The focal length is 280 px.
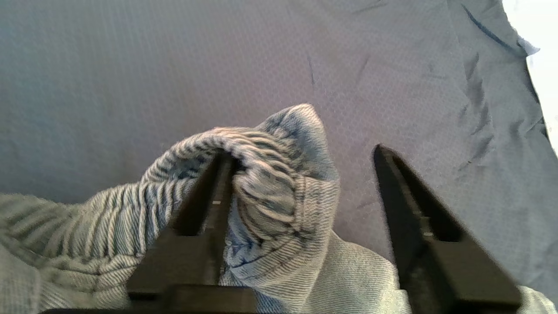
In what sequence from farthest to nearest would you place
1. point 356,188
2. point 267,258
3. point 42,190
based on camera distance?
1. point 356,188
2. point 42,190
3. point 267,258

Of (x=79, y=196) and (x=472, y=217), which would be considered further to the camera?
(x=472, y=217)

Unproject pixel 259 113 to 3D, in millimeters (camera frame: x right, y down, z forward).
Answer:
(-21, -43, 270)

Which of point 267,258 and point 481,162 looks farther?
point 481,162

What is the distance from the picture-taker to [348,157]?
28.6 centimetres

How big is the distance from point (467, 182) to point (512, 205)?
0.231ft

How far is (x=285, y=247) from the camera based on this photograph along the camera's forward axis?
121 millimetres

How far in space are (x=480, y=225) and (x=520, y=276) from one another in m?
0.065

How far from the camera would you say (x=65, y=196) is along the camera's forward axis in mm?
197

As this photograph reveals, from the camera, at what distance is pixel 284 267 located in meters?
0.121

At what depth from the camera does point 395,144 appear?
1.041 ft

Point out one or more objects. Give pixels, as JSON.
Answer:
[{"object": "gathered waistband", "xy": [261, 174]}]

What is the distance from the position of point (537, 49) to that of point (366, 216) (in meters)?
0.525

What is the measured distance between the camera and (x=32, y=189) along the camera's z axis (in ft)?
0.626

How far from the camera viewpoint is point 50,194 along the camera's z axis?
7.59 inches

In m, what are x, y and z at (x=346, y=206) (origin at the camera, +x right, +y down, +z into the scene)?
(0.062, 0.045, 0.262)

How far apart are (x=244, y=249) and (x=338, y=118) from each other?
0.704 ft

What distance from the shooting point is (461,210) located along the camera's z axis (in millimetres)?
312
